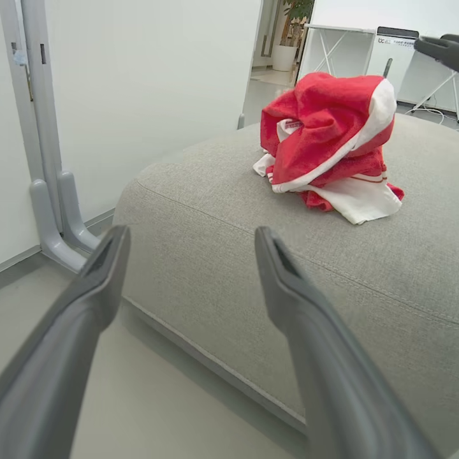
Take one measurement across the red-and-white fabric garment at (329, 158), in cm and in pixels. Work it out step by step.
True size ≈ 15.0 cm
Edge pixels: (326, 211), (334, 77)
Size in the image = √((334 - 326)² + (211 - 77)²) = 134 px
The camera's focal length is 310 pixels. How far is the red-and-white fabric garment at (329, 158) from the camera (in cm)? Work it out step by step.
Depth = focal length · true size / size in the image = 310 · 15.0 / 134 = 34.7 cm
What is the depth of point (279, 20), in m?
4.382
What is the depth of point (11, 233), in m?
0.632
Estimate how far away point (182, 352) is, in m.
0.577
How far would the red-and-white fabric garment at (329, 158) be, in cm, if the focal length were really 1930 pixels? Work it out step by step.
Depth = focal length · true size / size in the image = 1930 · 15.0 / 134 = 216.0 cm
